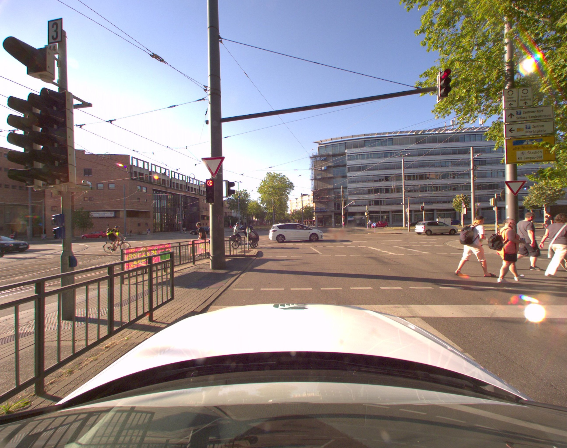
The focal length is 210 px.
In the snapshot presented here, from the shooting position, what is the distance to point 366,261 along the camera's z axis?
844cm

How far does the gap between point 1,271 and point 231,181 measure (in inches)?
408

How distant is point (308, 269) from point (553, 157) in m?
12.8

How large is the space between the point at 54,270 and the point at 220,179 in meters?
8.06

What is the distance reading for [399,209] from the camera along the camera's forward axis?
190 ft

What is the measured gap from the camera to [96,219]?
171 ft

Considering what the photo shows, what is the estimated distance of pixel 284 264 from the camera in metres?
8.18

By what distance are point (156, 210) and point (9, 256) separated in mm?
52088

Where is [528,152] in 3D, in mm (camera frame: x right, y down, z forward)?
(11344, -3256, 9980)

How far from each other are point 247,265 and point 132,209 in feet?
197

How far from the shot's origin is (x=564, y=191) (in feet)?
82.5

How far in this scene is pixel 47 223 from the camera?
50.9m

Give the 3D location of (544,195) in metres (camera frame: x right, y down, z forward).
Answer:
(31.64, -3.33, 26.14)

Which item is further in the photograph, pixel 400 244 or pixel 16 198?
pixel 16 198

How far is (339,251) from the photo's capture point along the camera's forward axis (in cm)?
1154

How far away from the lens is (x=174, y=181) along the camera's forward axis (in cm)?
7062

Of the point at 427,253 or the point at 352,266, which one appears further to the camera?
the point at 427,253

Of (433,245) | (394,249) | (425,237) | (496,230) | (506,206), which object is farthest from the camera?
(506,206)

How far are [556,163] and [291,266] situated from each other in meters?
15.0

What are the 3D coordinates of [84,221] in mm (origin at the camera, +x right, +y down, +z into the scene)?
(-44381, -323, 46415)

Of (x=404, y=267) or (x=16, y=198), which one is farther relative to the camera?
(x=16, y=198)

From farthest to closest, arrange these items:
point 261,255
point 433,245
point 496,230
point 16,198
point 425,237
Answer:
1. point 16,198
2. point 425,237
3. point 433,245
4. point 261,255
5. point 496,230

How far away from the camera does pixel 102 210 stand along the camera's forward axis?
172 ft
